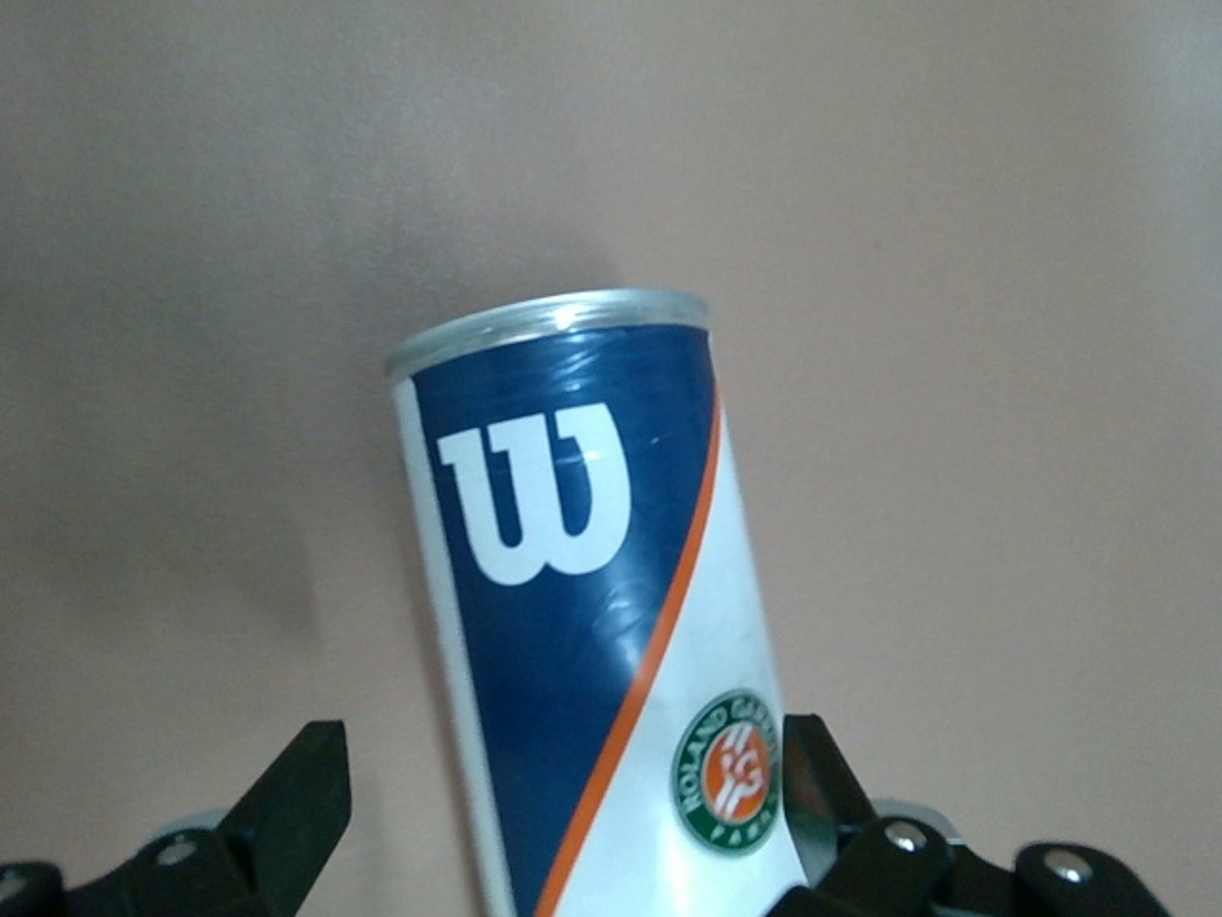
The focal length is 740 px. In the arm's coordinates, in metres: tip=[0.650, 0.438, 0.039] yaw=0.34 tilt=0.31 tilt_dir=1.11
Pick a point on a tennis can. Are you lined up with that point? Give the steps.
Tennis can: pixel (617, 707)
Going straight down, the gripper lands at: (566, 730)
Error right in the picture ≈ 0.003 m
Error up in the picture ≈ 0.013 m
Picture right, in the arm's axes = (cos(yaw), sin(yaw)) = (cos(0.34), sin(0.34)) = (0.943, 0.333)
Picture up, in the arm's axes = (-sin(yaw), cos(yaw)) = (-0.333, 0.943)
Move = error right × picture right + error up × picture up = 0.003 × (0.943, 0.333) + 0.013 × (-0.333, 0.943) = (-0.002, 0.013) m
New position = tip + move = (0.650, 0.438) + (-0.002, 0.013) = (0.648, 0.451) m
Distance to move = √((-0.002)² + 0.013²) = 0.013 m
Lined up (within 0.02 m)? 0.013 < 0.02, so yes
